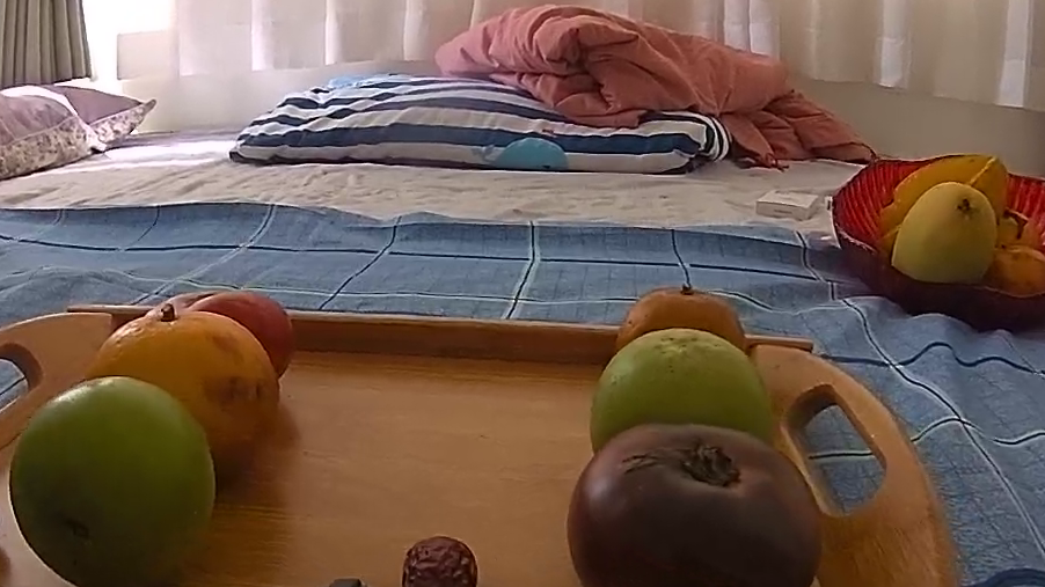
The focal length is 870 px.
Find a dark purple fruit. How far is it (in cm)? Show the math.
Pixel: (681, 518)
Endpoints: (568, 539), (819, 539)
Apparent size = 819 - 568 = 251 px
True size ≈ 6.1 cm
Distance from the camera = focal length · true size / apparent size = 870 · 6.1 / 251 = 21.1 cm
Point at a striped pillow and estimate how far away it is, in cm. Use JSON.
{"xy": [386, 119], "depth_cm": 115.9}
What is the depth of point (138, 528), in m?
0.206
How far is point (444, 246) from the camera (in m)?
0.633
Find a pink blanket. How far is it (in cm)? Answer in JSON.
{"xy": [598, 67], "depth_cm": 114.0}
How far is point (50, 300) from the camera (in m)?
0.458
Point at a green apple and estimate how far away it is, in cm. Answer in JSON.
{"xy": [109, 470], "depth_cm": 20.1}
